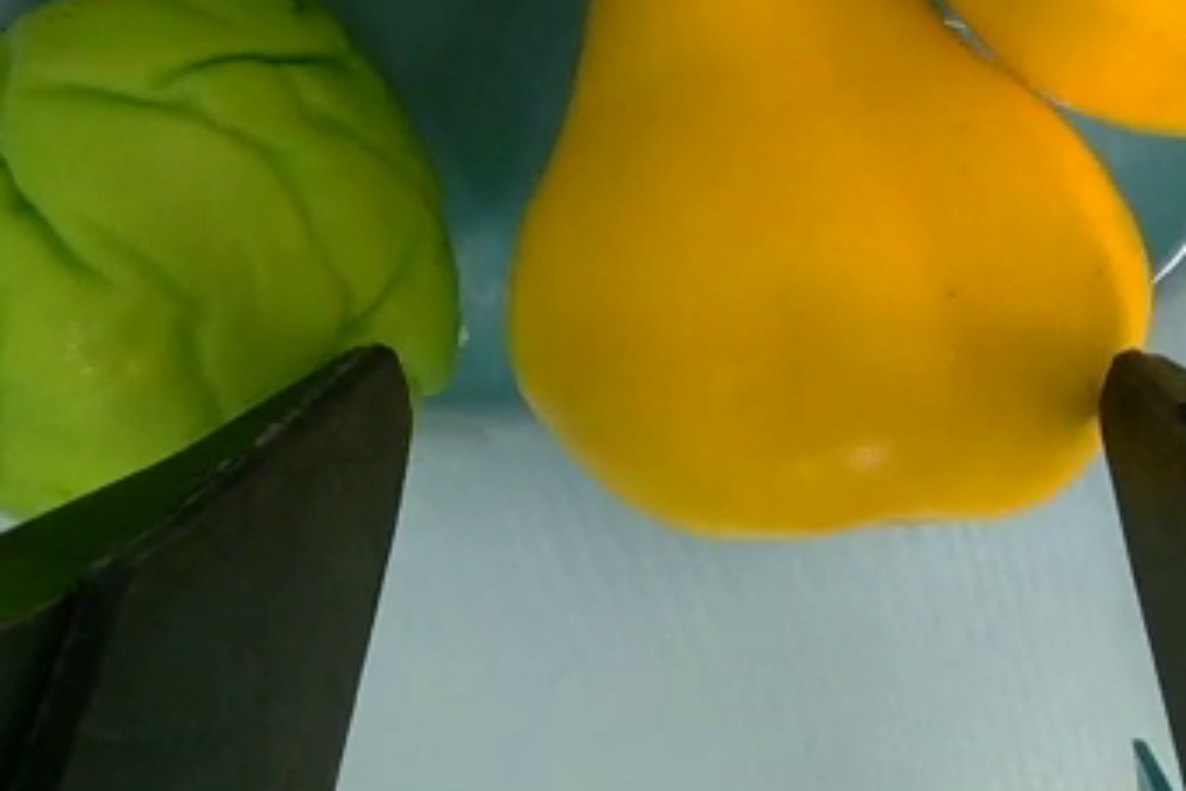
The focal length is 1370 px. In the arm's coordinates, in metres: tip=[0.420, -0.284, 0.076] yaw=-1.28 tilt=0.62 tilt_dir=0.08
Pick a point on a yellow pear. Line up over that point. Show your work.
Yellow pear: at (834, 278)
Spot straight below the gripper: (764, 389)
Error right in the image ≈ 0.006 m
Error up in the image ≈ 0.014 m
Image right, in the arm's axes = (cos(yaw), sin(yaw)) = (cos(-1.28), sin(-1.28)) = (0.287, -0.958)
Image up, in the arm's axes = (-sin(yaw), cos(yaw)) = (0.958, 0.287)
Move = error right * image right + error up * image up = 0.006 * (0.287, -0.958) + 0.014 * (0.958, 0.287) = (0.015, -0.002) m
New position = tip + move = (0.420, -0.284) + (0.015, -0.002) = (0.435, -0.286) m
Distance to move = sqrt(0.015^2 + (-0.002)^2) = 0.015 m
Lined up before moving (within 0.02 m)? 0.015 < 0.02, so yes
